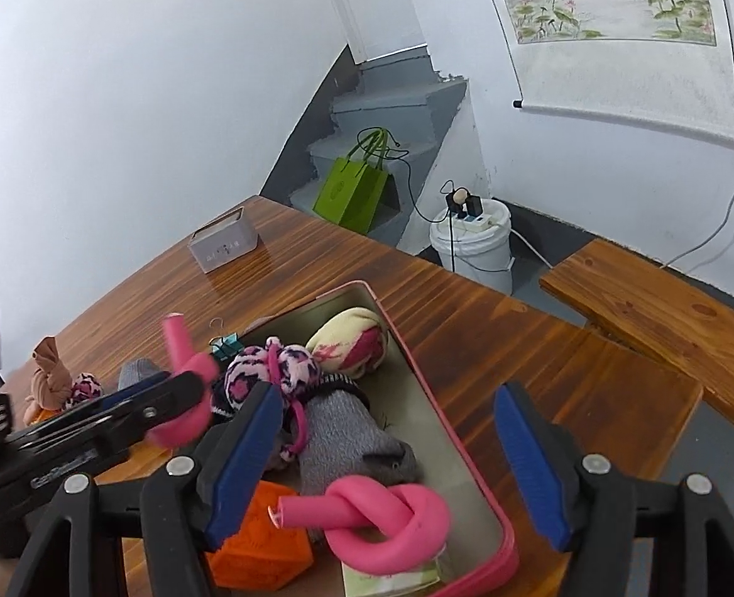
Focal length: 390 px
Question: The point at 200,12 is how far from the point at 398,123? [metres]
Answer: My estimate is 1.24 m.

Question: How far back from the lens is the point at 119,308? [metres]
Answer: Looks like 0.69 m.

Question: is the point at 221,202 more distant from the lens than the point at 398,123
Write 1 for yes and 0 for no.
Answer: 1

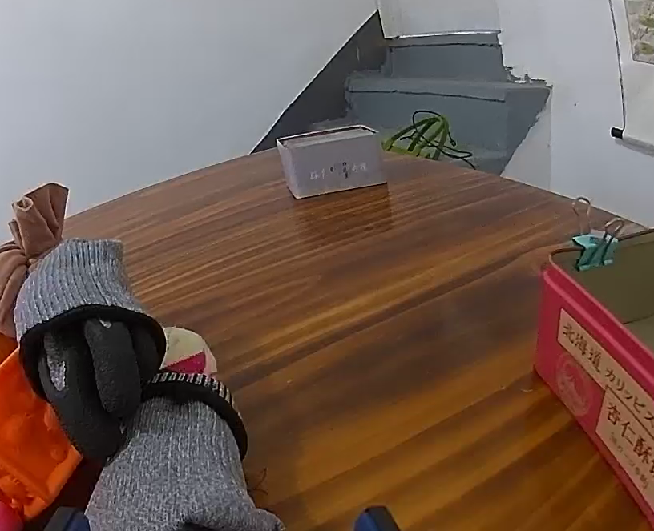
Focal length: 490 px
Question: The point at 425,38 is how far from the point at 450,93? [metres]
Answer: My estimate is 0.51 m.

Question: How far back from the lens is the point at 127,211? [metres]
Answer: Looks like 0.65 m.

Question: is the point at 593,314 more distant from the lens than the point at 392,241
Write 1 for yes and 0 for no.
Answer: 0

